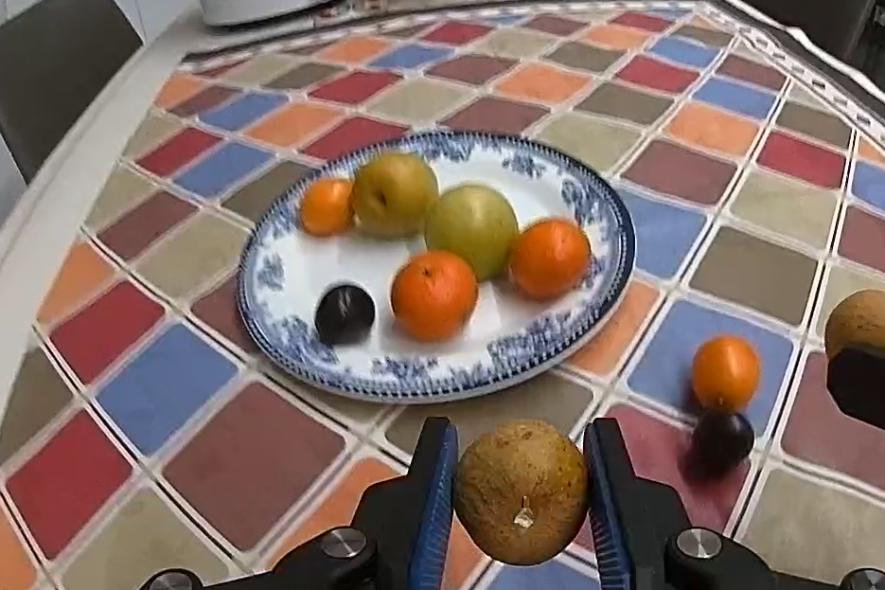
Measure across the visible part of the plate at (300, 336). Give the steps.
Physical size ≈ 21.7 cm
Edge pixels: (237, 304), (635, 228)
Size in the image = √((635 - 237)² + (304 - 228)²) = 405 px
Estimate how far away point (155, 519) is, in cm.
20.3
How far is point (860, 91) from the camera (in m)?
0.502
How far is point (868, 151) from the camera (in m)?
0.416
